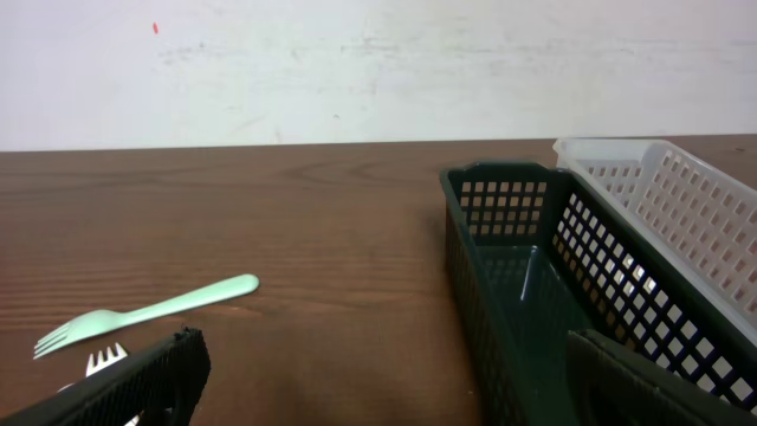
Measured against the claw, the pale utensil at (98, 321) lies left.
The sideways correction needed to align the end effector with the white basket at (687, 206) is 0.289m to the right.
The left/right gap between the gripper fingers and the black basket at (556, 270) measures 0.165m to the right.
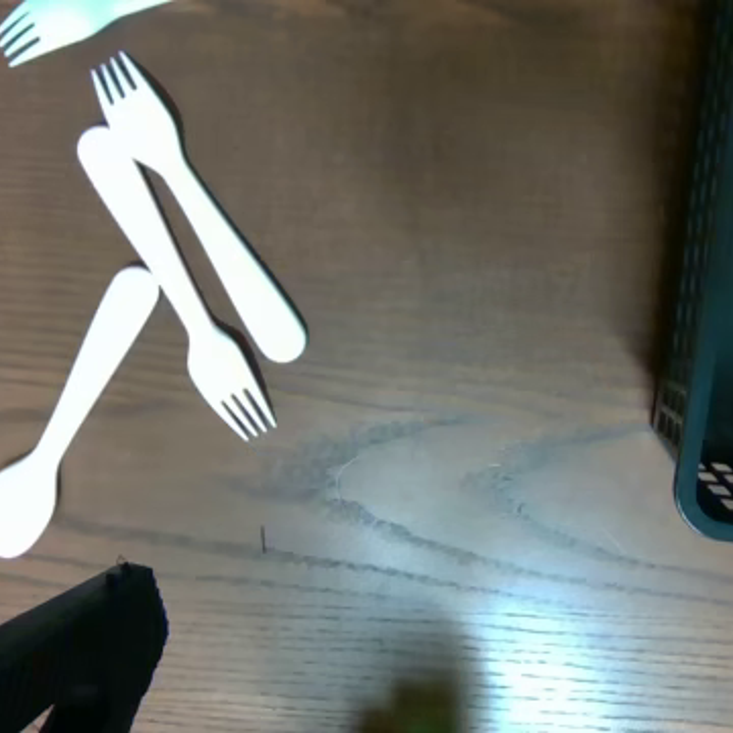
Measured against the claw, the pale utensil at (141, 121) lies left.
